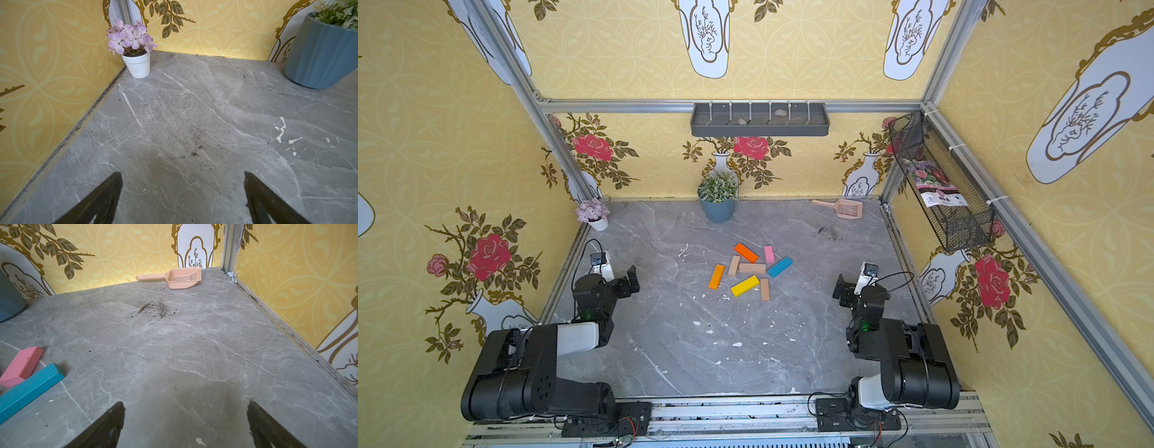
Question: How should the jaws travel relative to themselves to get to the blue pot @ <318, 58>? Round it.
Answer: right: 28cm, up: 6cm, forward: 21cm

